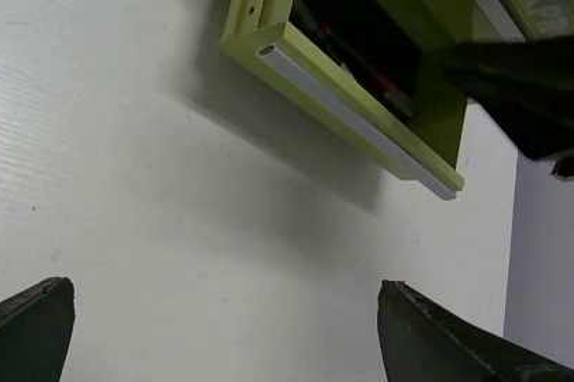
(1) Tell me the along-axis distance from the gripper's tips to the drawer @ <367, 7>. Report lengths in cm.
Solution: 33.6 centimeters
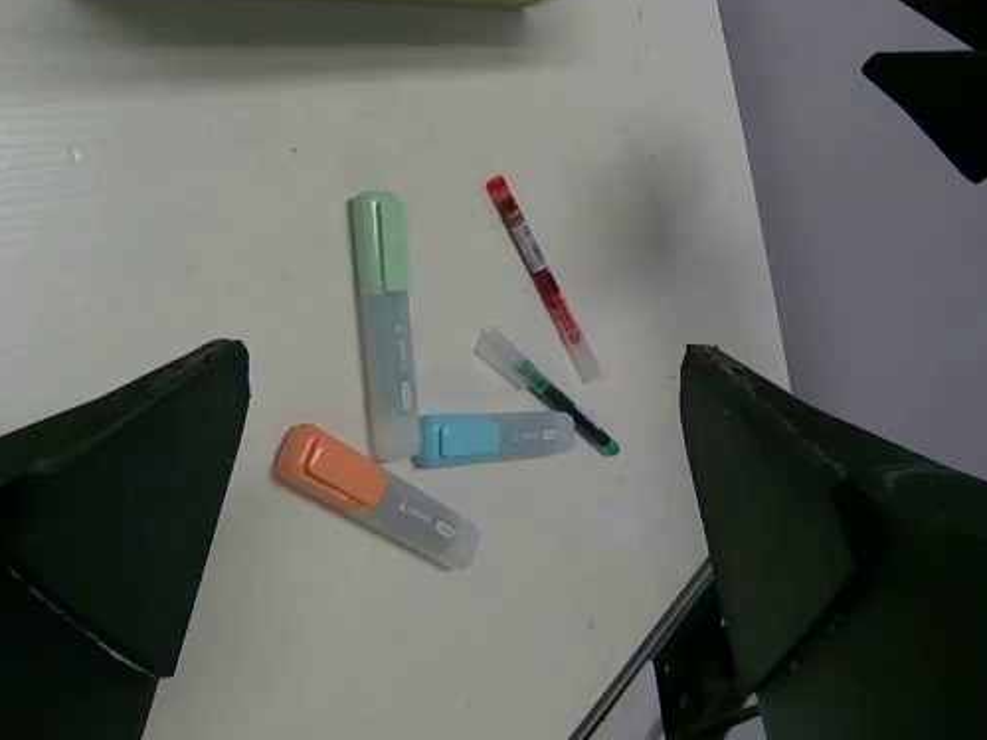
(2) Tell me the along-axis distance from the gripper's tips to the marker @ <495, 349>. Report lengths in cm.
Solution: 14.8 centimeters
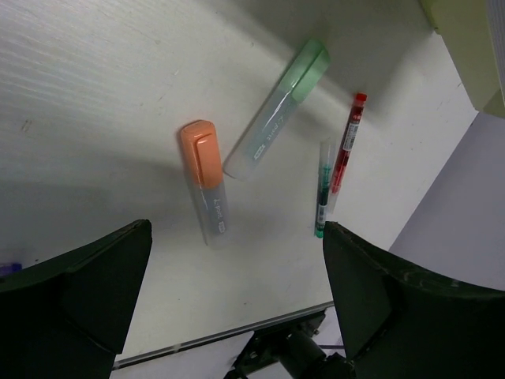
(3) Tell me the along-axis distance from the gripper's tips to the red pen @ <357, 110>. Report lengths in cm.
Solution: 17.5 centimeters
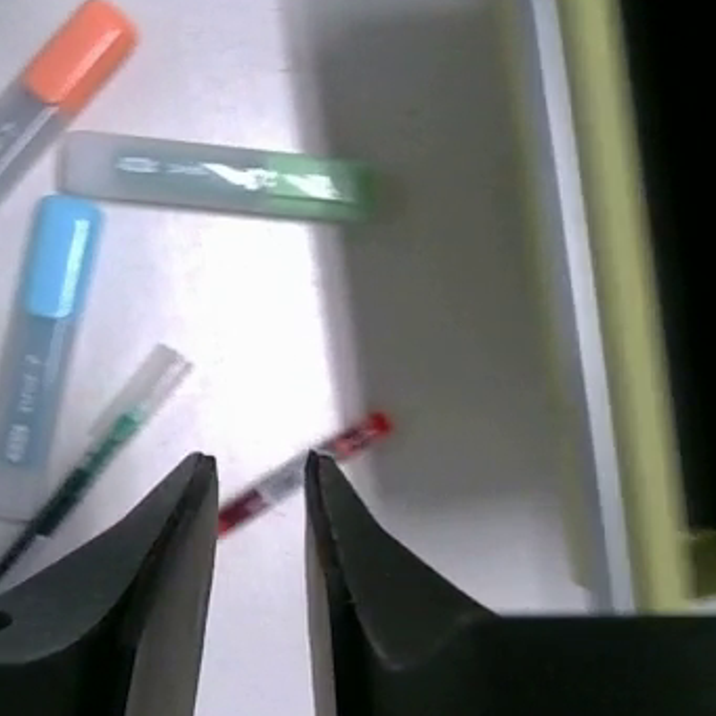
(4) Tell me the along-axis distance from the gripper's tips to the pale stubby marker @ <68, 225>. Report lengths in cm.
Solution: 15.2 centimeters
